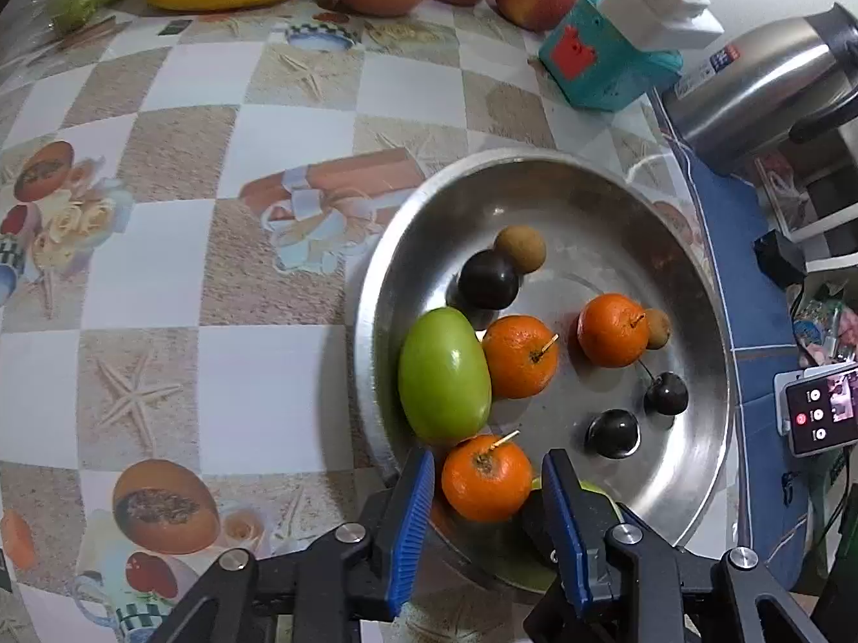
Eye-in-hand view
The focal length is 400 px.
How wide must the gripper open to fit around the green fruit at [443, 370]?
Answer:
1.4 in
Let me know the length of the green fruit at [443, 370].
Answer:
2.0 in
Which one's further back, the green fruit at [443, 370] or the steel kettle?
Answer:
the steel kettle
